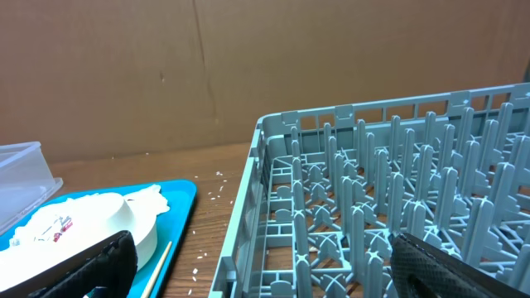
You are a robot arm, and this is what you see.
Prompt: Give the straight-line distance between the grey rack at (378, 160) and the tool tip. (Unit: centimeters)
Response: About 28.8 centimeters

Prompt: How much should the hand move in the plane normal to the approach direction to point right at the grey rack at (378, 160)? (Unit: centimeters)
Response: 14.6 centimeters right / 8.5 centimeters down

